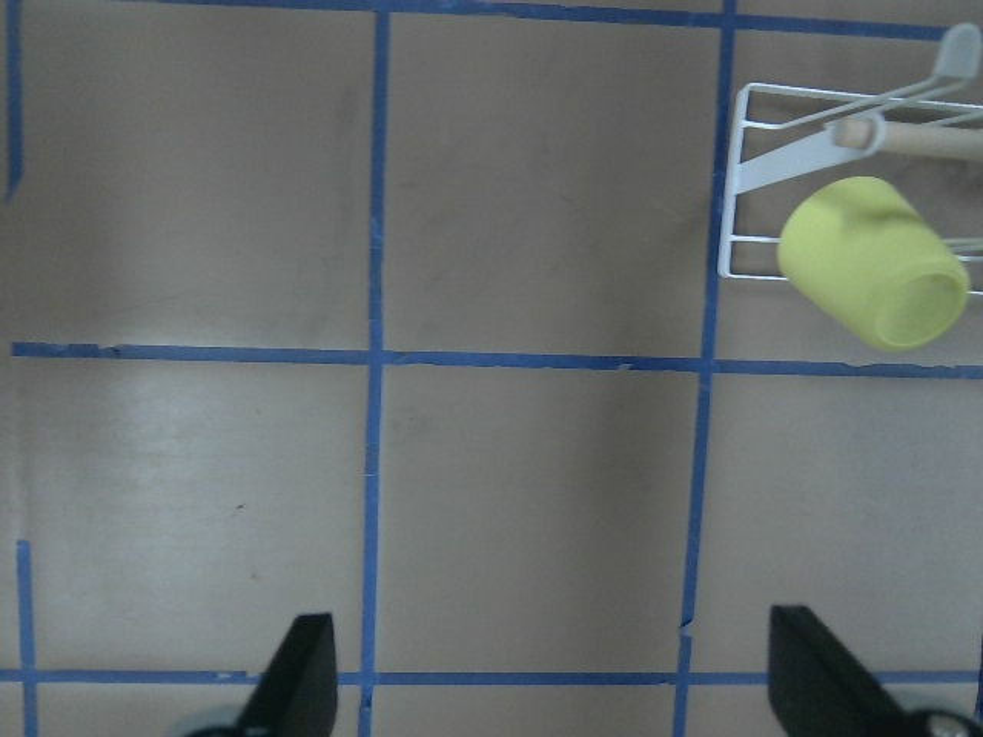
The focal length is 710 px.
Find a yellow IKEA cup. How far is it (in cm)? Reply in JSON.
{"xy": [857, 252], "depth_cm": 37.1}
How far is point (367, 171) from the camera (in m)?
0.49
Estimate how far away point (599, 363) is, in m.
0.51
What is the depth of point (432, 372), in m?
0.51
